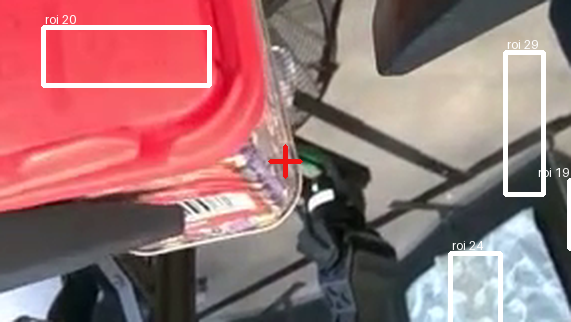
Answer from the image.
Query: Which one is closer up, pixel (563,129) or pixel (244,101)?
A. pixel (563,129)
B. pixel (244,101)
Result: B
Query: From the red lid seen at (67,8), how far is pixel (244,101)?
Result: 0.024 m
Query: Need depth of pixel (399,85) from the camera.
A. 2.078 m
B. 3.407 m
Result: A
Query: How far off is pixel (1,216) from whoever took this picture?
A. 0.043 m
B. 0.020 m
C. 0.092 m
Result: C
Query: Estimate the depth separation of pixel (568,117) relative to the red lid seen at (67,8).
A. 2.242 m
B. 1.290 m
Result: A
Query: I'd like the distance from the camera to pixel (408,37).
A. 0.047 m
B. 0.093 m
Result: B
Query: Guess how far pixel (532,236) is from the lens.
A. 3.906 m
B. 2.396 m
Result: B
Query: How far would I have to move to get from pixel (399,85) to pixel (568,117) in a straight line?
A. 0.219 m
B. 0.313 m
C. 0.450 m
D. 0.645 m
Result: D
